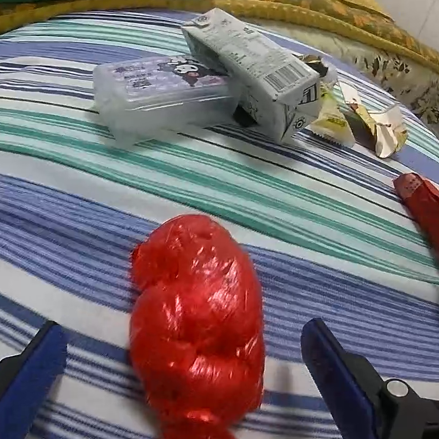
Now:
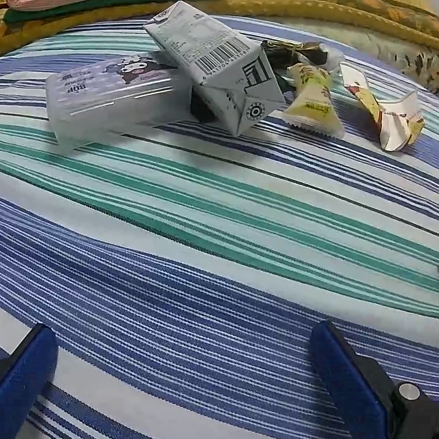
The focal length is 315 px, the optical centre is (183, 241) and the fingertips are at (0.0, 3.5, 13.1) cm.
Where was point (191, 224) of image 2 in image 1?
[269, 218]
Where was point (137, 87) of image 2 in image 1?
[199, 90]
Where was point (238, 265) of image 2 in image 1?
[311, 251]
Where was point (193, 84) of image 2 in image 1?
[245, 94]
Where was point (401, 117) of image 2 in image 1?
[387, 127]
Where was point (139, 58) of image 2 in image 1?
[185, 59]
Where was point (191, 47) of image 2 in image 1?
[254, 62]
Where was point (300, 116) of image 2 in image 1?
[323, 128]
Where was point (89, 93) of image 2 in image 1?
[157, 91]
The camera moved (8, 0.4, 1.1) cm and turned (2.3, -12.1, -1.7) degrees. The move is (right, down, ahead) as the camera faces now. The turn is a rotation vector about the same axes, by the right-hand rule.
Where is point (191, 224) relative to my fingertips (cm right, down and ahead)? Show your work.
In image 1: (269, 218)
Lens distortion: small
Corrected for the turn = (269, 218) rotated by (-2.3, 12.1, 1.7) degrees = (346, 233)
Disparity in x = 346 − 191 = 155 px
Pixels from centre = 346 − 183 = 163 px
Depth = (focal length × move right − pixels from centre × move ahead) / disparity = (315 × 8 − 163 × 1.1) / 155 = (2520 − 179.3) / 155 = 2340.7 / 155 = 15.1 cm
Right of the camera = (x − centre x) × depth / focal length = (191 − 183) × 15.1 / 315 = 0.4 cm
Down from the camera = (y − centre y) × depth / focal length = (224 − 241) × 15.1 / 315 = -0.8 cm
Offset = (right, down, depth) − fingertips = (0.4, -0.8, 15.1) − (0.0, 3.5, 13.1) = (0.4, -4.3, 2.0) cm
Would the fingertips close on that exact spot? no
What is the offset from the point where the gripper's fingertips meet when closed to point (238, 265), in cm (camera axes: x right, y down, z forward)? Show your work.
In image 1: (311, 251)
Lens distortion: small
Corrected for the turn = (311, 251) rotated by (-2.3, 12.1, 1.7) degrees = (397, 271)
Disparity in x = 397 − 238 = 159 px
Pixels from centre = 397 − 183 = 214 px
Depth = (focal length × move right − pixels from centre × move ahead) / disparity = (315 × 8 − 214 × 1.1) / 159 = (2520 − 235.4) / 159 = 2284.6 / 159 = 14.4 cm
Right of the camera = (x − centre x) × depth / focal length = (238 − 183) × 14.4 / 315 = 2.5 cm
Down from the camera = (y − centre y) × depth / focal length = (265 − 241) × 14.4 / 315 = 1.1 cm
Offset = (right, down, depth) − fingertips = (2.5, 1.1, 14.4) − (0.0, 3.5, 13.1) = (2.5, -2.4, 1.3) cm
Would the fingertips close on that exact spot? no
